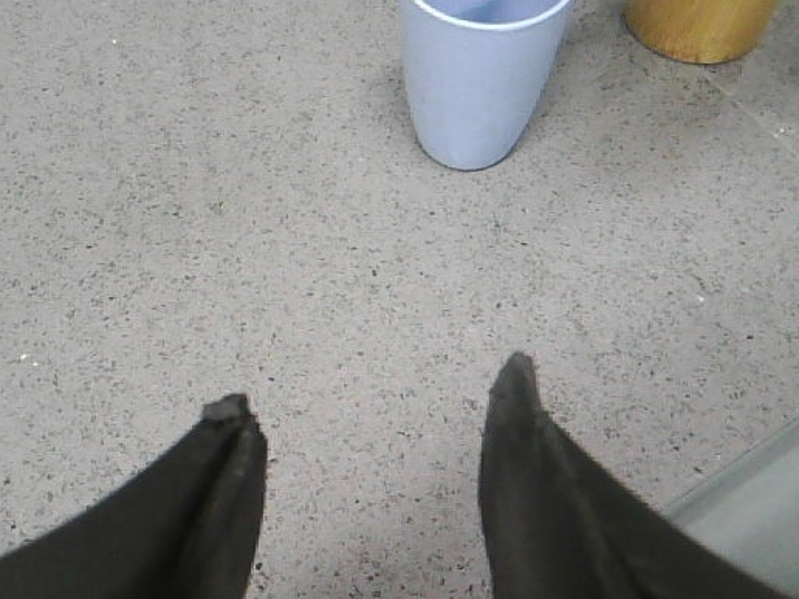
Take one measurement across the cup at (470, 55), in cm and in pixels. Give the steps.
Real span ≈ 6.8 cm
Endpoints: (403, 55), (555, 55)
Span in the image = 555 - 403 = 152 px
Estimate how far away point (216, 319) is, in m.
0.358
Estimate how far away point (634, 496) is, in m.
0.090
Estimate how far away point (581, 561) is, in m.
0.083
